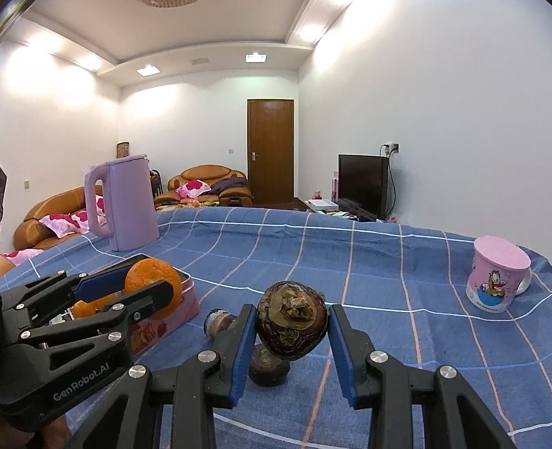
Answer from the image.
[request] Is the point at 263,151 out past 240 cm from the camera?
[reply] Yep.
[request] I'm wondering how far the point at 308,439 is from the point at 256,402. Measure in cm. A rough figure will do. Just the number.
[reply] 5
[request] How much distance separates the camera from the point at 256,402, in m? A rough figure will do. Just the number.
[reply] 0.15
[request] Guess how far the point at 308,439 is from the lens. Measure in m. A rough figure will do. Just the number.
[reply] 0.11
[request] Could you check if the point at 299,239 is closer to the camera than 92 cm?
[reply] Yep.
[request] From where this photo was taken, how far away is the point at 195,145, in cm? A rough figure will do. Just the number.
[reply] 406
